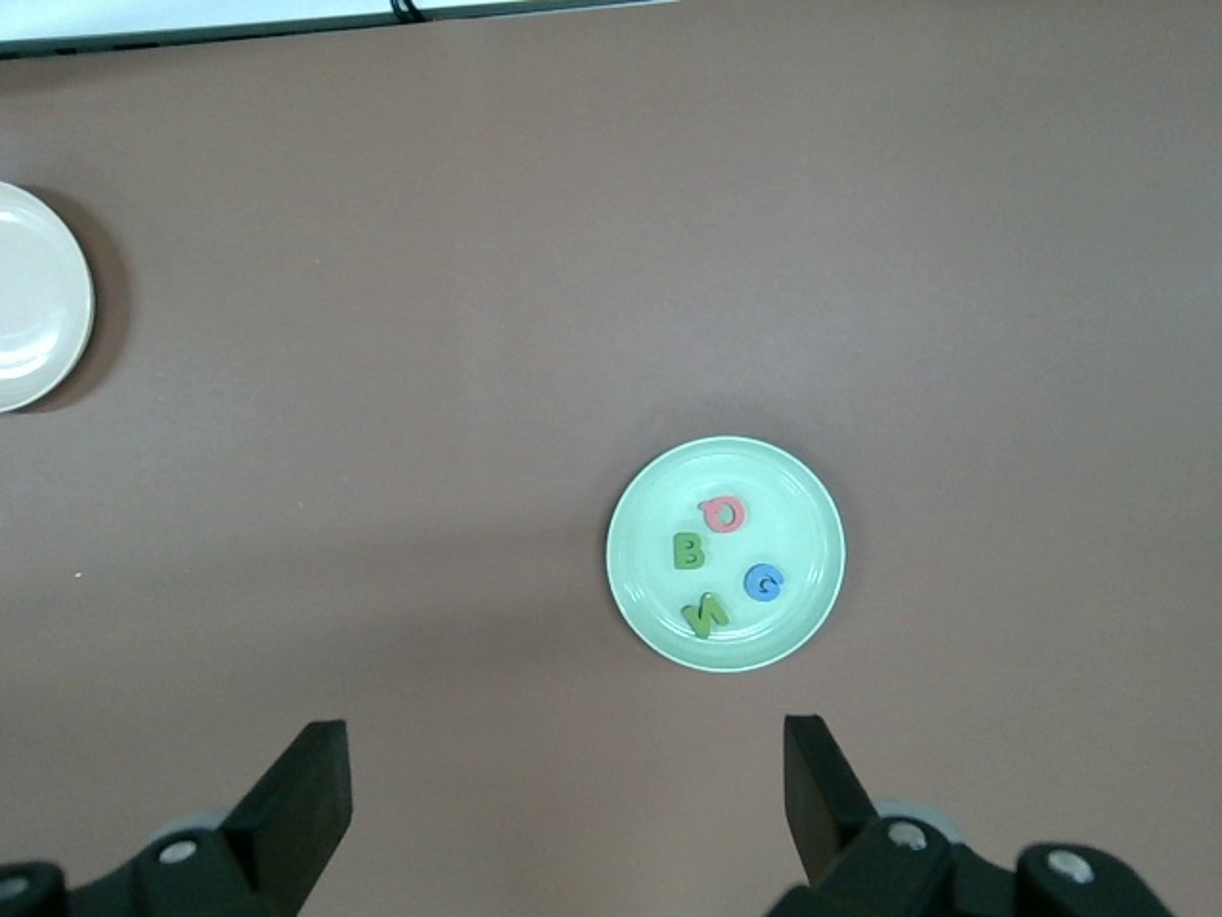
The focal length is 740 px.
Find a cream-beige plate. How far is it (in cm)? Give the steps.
Pixel: (31, 295)
Opposite edges: (47, 207), (47, 394)
Apparent size = 394 - 207 = 187 px
Real size: about 15.6 cm
Distance from the camera = focal length * real size / apparent size = 740 * 15.6 / 187 = 61.7 cm
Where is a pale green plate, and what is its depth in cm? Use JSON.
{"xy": [650, 503], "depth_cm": 63.1}
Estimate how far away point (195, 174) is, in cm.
63.5
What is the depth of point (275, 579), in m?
0.652
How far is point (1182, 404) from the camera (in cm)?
61.7
